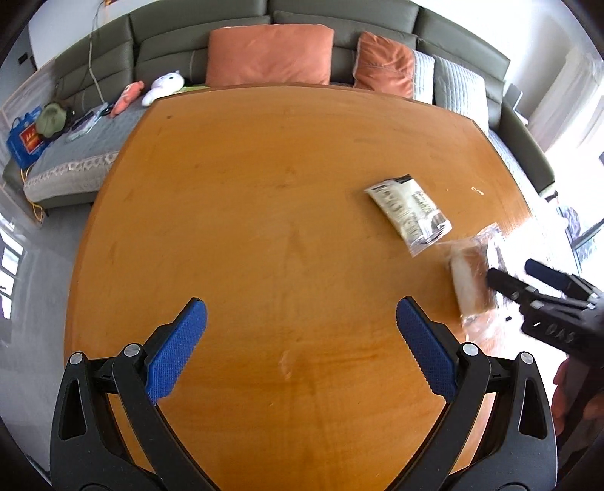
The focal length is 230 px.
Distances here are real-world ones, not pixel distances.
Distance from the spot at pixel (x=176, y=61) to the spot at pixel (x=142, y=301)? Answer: About 117.4 centimetres.
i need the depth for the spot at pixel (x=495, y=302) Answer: About 16.4 centimetres.
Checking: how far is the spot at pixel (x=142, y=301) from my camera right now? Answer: About 17.8 centimetres.
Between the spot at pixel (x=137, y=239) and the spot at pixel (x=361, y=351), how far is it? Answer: About 25.0 centimetres.
